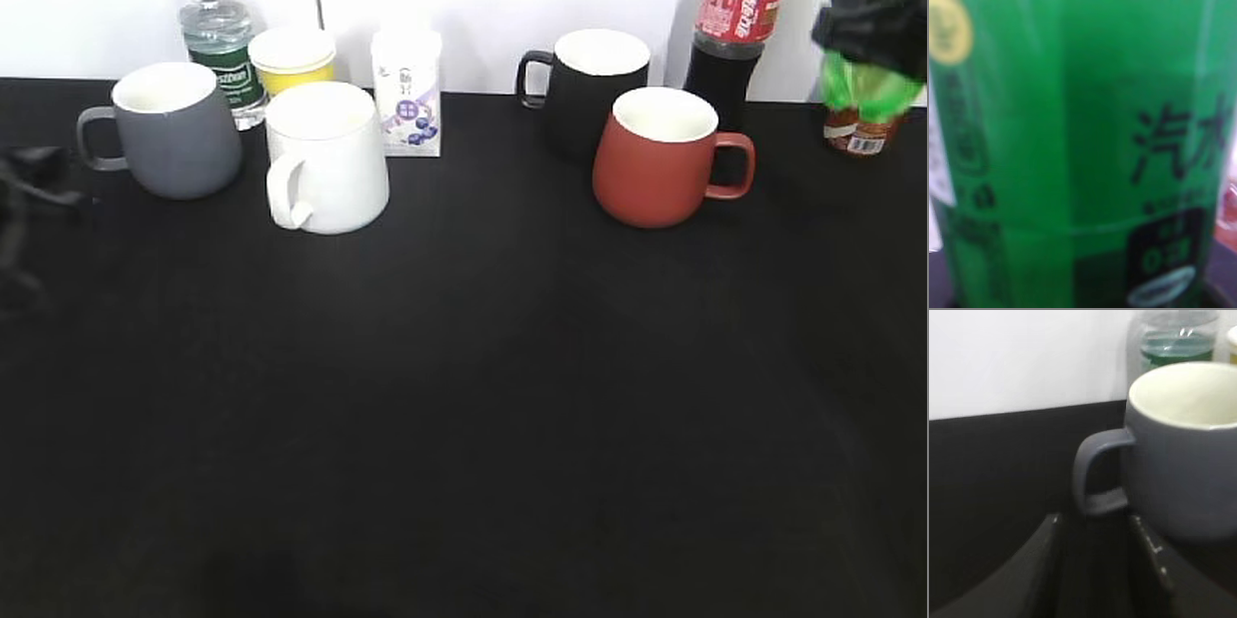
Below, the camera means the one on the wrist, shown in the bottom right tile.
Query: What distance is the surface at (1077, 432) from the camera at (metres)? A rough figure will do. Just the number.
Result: 0.29
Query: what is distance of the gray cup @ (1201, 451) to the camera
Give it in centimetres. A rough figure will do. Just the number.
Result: 15
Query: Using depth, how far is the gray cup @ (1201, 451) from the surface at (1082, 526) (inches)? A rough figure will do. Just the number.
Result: 4
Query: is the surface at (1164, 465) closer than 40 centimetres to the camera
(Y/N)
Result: Y
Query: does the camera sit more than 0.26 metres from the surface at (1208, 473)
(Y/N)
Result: N
